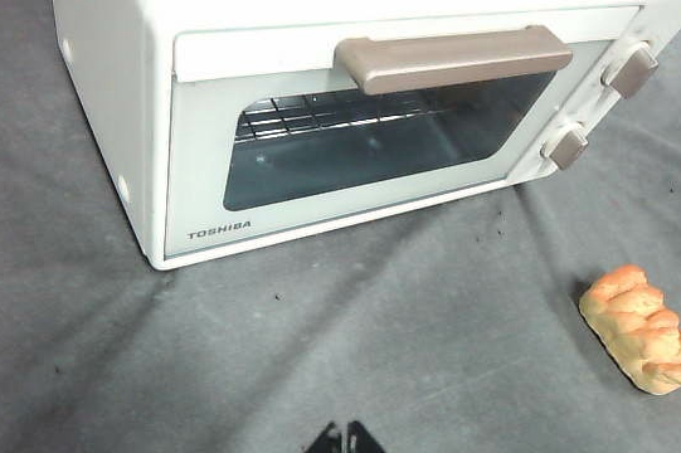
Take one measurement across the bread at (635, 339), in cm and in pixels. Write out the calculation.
Actual size ≈ 5.4 cm
Endpoints: (613, 356), (672, 312)
Apparent size = sqrt((672 - 613)^2 + (356 - 312)^2) = 74 px
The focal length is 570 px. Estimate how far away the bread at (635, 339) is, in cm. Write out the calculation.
Depth = focal length * actual size / apparent size = 570 * 5.4 / 74 = 41.6 cm
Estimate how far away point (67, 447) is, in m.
0.318
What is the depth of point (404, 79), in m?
0.261
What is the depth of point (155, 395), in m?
0.346
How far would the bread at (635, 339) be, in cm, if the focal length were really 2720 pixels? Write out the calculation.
Depth = focal length * actual size / apparent size = 2720 * 5.4 / 74 = 198.5 cm
